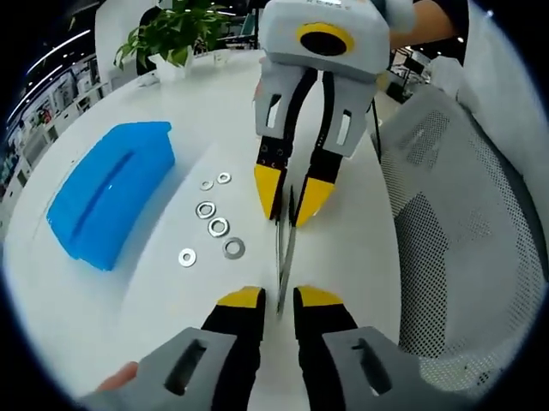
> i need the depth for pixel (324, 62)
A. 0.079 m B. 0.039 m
A.
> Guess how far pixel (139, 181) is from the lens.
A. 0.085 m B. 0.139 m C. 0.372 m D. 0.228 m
B.
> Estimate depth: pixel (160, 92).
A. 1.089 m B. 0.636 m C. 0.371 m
C.
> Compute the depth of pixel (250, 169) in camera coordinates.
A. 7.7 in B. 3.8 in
A.
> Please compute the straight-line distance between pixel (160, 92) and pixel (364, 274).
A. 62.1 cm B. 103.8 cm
A.
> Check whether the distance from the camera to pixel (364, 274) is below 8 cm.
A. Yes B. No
B.
